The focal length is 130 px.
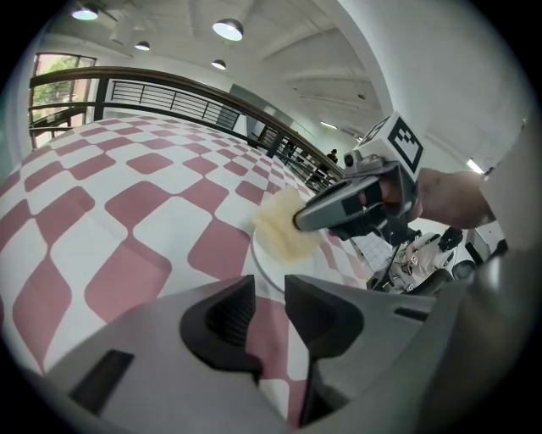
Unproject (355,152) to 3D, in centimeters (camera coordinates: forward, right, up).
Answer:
(14.9, 12.2, 8.7)

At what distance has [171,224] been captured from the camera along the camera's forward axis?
137mm

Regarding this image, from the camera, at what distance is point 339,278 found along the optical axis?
0.733ft

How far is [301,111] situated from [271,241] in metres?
6.917

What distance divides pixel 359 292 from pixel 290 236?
0.101m

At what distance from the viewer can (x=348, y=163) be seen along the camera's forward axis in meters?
0.161

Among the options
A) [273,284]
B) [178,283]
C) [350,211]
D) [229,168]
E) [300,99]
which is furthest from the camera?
[300,99]

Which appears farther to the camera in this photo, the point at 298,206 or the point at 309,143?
the point at 309,143

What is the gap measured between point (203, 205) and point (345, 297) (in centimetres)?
20.3

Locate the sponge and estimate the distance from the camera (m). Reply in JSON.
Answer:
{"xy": [284, 229], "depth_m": 0.149}

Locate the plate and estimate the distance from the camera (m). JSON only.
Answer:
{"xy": [274, 269], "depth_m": 0.163}

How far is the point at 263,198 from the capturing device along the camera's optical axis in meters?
0.305

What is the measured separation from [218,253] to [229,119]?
6.257 metres

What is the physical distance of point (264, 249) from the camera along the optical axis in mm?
178

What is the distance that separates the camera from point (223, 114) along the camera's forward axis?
451.1 cm

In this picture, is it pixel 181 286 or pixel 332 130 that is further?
pixel 332 130

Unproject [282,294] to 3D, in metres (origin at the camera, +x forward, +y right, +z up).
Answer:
(0.146, 0.018, -0.102)

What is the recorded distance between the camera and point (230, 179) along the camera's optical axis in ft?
0.959

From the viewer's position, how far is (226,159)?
14.52 inches
